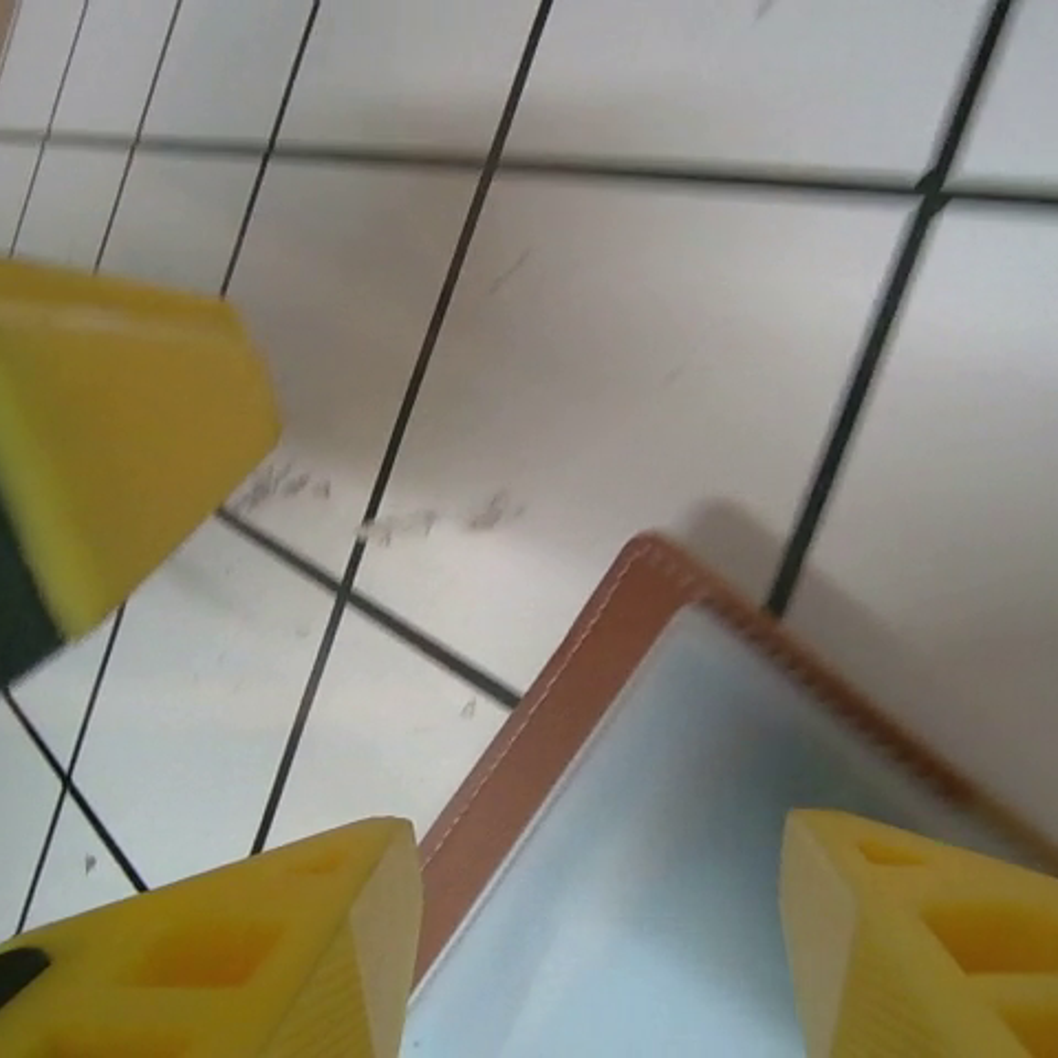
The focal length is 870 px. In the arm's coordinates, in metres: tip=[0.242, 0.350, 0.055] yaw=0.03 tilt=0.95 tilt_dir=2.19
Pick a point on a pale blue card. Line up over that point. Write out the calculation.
Pale blue card: pixel (702, 882)
Where the gripper would land: (742, 841)
Offset right in the image ~ -0.007 m
Offset up in the image ~ -0.005 m
Image right, in the arm's axes = (cos(yaw), sin(yaw)) = (cos(0.03), sin(0.03)) = (1.000, 0.030)
Image up, in the arm's axes = (-sin(yaw), cos(yaw)) = (-0.030, 1.000)
Move = offset right * image right + offset up * image up = -0.007 * (1.000, 0.030) + (-0.005) * (-0.030, 1.000) = (-0.007, -0.005) m
Target = tip + move = (0.242, 0.350) + (-0.007, -0.005) = (0.235, 0.345) m
Distance to move = sqrt((-0.007)**2 + (-0.005)**2) = 0.009 m
Lined up already (within 0.02 m)? 0.009 < 0.02, so yes
